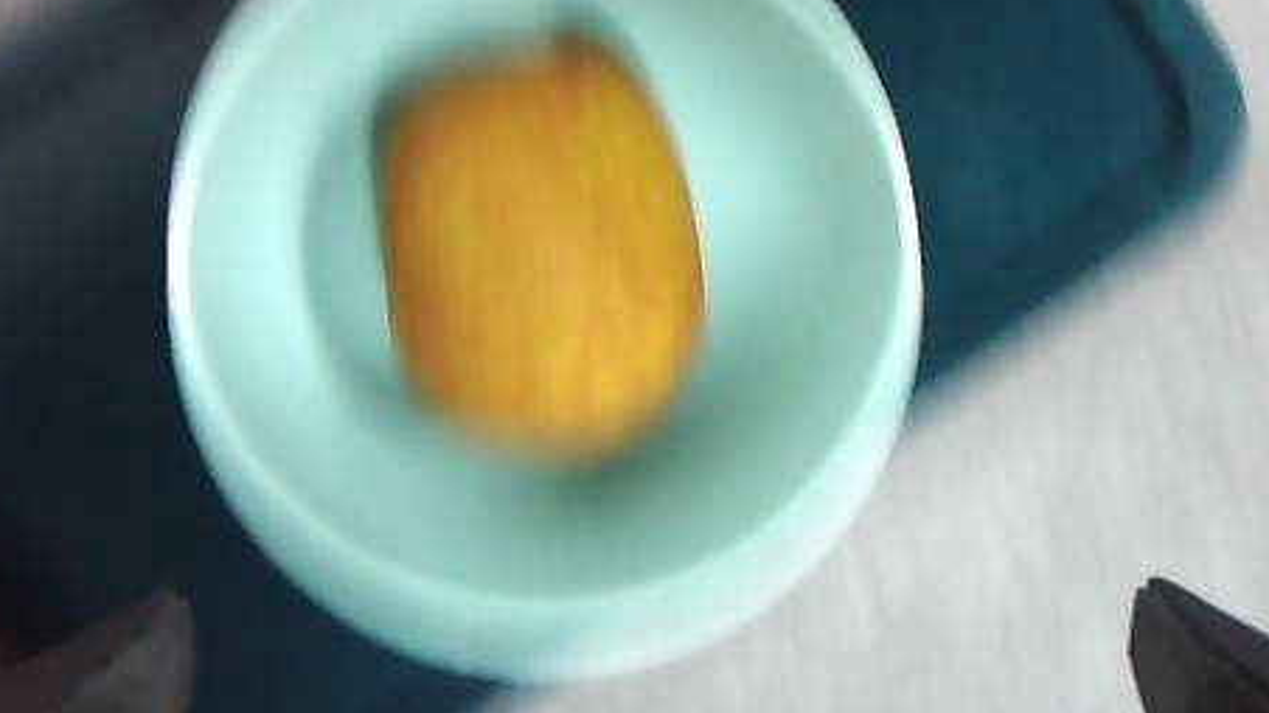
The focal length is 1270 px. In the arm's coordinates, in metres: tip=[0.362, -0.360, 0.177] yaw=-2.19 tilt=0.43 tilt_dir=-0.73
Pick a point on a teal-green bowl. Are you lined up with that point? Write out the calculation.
Teal-green bowl: at (787, 203)
Spot straight below the gripper: (644, 519)
Offset right in the picture ≈ 0.028 m
Offset up in the picture ≈ 0.061 m
Picture right, in the arm's axes = (cos(yaw), sin(yaw)) = (cos(-2.19), sin(-2.19)) = (-0.580, -0.814)
Picture up, in the arm's axes = (-sin(yaw), cos(yaw)) = (0.814, -0.580)
Move = offset right × picture right + offset up × picture up = 0.028 × (-0.580, -0.814) + 0.061 × (0.814, -0.580) = (0.033, -0.058) m
New position = tip + move = (0.362, -0.360) + (0.033, -0.058) = (0.395, -0.418) m
Length of the move = √(0.033² + (-0.058)²) = 0.067 m
Lined up (within 0.02 m)? 0.067 ≥ 0.02, so no
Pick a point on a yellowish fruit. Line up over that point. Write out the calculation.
Yellowish fruit: at (540, 242)
Spot straight below the gripper: (644, 519)
Offset right in the picture ≈ -0.018 m
Offset up in the picture ≈ 0.050 m
Picture right, in the arm's axes = (cos(yaw), sin(yaw)) = (cos(-2.19), sin(-2.19)) = (-0.580, -0.814)
Picture up, in the arm's axes = (-sin(yaw), cos(yaw)) = (0.814, -0.580)
Move = offset right × picture right + offset up × picture up = -0.018 × (-0.580, -0.814) + 0.050 × (0.814, -0.580) = (0.051, -0.014) m
New position = tip + move = (0.362, -0.360) + (0.051, -0.014) = (0.413, -0.374) m
Length of the move = √(0.051² + (-0.014)²) = 0.053 m
Lined up before the move (within 0.02 m)? 0.053 ≥ 0.02, so no
